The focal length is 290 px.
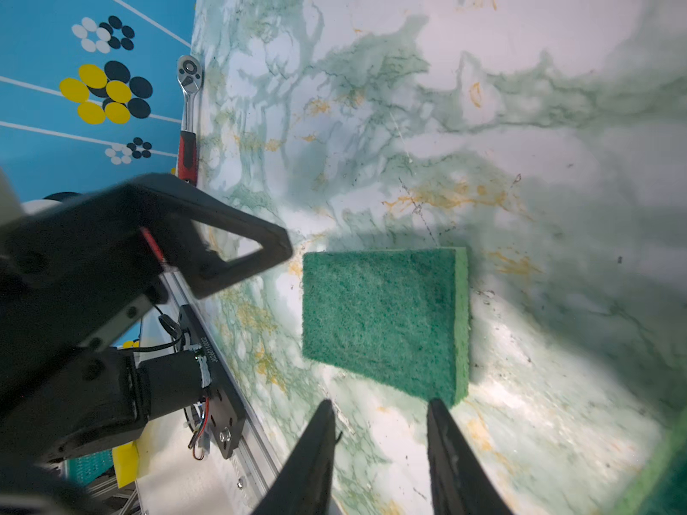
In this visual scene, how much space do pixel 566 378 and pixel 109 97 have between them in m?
0.62

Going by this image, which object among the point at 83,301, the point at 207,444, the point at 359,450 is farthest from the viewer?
the point at 207,444

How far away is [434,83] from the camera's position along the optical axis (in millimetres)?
153

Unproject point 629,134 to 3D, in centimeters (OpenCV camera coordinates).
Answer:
(10.7, -4.3, 9.4)

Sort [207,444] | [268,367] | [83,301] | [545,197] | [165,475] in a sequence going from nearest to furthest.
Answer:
[545,197] < [83,301] < [268,367] < [207,444] < [165,475]

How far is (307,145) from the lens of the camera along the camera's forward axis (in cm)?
23.8

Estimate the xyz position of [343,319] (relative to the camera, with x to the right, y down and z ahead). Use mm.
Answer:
(2, 36, 183)

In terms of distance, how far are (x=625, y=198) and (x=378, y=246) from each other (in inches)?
4.85

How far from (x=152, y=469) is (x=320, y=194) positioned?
2.244 feet

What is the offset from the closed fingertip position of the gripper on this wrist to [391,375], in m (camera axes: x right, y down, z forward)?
(0.016, 0.012, 0.060)

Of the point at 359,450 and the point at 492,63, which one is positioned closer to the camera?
the point at 492,63

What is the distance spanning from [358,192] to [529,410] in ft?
0.49

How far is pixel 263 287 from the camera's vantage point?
298 mm

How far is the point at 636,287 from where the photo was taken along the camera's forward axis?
0.10 metres

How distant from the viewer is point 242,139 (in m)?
0.32

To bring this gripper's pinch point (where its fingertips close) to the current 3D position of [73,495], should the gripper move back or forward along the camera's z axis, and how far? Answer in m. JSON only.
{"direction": "back", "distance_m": 0.028}

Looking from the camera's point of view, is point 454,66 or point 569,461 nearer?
point 569,461

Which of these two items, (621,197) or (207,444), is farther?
(207,444)

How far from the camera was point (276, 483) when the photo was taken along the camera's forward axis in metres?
0.06

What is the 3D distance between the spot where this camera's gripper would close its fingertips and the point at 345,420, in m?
0.14

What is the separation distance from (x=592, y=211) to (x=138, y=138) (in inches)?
24.22

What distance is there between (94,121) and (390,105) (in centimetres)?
50.5

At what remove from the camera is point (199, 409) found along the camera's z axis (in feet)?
1.43

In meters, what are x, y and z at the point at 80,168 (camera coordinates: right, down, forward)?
(-0.396, -0.129, 0.493)

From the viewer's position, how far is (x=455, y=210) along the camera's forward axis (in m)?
0.15

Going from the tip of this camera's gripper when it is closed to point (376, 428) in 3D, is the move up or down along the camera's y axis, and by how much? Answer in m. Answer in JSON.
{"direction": "down", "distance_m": 0.059}

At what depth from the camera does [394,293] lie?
0.15 metres
